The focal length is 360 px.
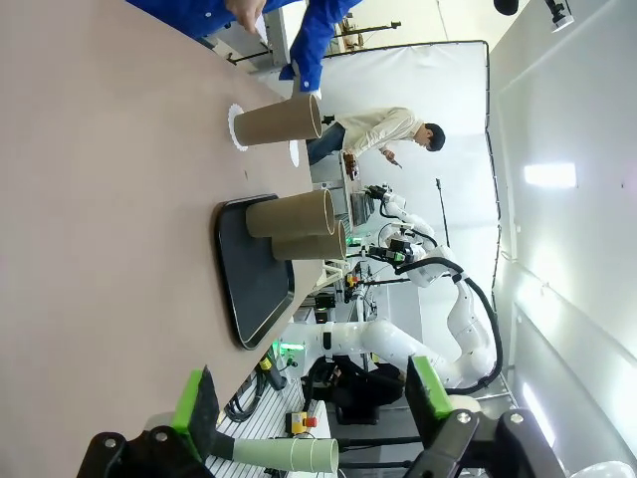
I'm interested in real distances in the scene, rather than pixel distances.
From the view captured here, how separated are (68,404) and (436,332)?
12.626 feet

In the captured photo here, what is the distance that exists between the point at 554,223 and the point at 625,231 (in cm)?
104.0

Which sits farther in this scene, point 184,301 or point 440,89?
point 440,89

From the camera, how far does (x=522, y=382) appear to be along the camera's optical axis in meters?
3.42

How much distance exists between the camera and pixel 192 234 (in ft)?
1.63

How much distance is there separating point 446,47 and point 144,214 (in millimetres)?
3106

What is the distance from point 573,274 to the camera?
2.43 meters

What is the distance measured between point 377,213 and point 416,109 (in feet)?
3.35

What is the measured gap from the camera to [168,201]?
1.463ft

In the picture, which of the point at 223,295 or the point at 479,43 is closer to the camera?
the point at 223,295

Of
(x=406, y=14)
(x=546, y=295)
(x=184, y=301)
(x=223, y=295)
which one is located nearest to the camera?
(x=184, y=301)

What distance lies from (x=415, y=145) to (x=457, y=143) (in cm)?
42.3

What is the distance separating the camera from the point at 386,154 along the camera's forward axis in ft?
9.59

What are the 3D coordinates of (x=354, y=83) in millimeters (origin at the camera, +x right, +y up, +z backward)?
(342, 1398, -2956)

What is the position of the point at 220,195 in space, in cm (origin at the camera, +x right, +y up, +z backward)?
(-16.0, 7.9, -59.1)

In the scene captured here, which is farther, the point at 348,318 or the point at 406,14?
the point at 406,14

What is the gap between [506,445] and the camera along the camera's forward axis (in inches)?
3.12

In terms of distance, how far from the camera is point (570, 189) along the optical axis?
2.39 meters

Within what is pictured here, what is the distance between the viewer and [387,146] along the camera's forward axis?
321.8 cm

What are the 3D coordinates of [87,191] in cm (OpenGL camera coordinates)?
(-22.6, 5.0, -30.6)

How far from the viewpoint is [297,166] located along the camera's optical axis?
1081mm

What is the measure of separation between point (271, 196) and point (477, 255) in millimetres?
3391

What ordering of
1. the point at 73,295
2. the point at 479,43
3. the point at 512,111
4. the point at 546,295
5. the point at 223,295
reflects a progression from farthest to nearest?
the point at 512,111, the point at 546,295, the point at 479,43, the point at 223,295, the point at 73,295
